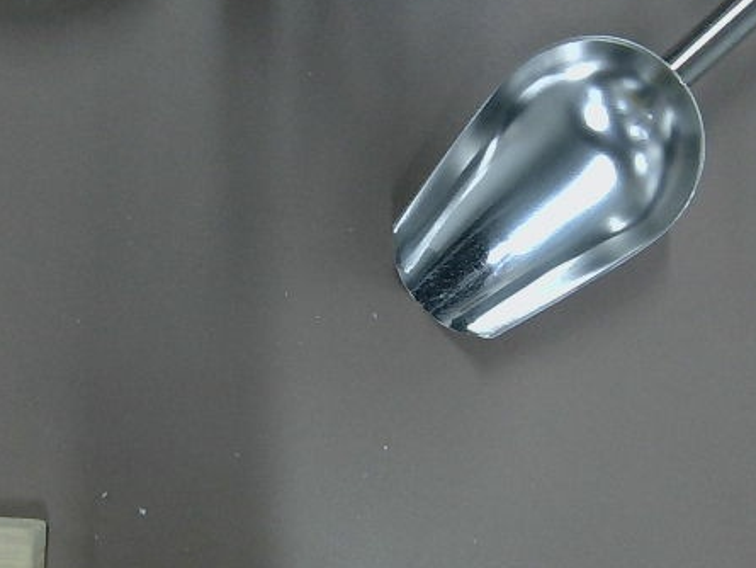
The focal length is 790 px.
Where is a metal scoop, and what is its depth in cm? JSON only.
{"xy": [575, 167], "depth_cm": 35.7}
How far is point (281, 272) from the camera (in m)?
0.375
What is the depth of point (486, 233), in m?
0.359
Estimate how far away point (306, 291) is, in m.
0.376
